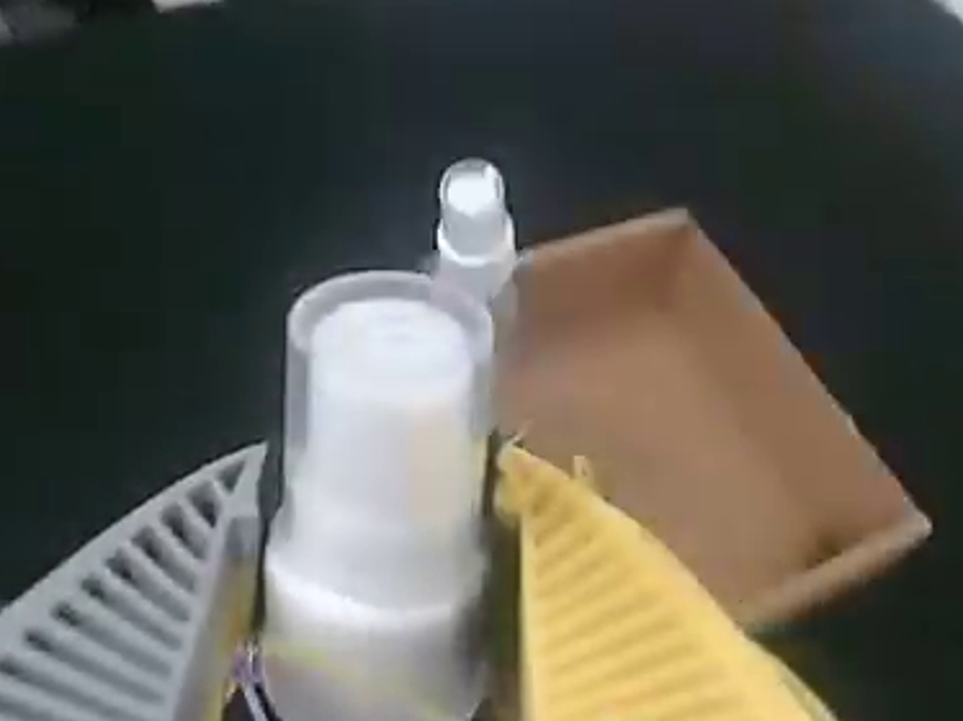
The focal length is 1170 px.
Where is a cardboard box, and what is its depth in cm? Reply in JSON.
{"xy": [647, 366], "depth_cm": 49.6}
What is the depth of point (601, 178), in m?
0.580
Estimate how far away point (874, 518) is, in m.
0.430
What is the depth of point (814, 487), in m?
0.452
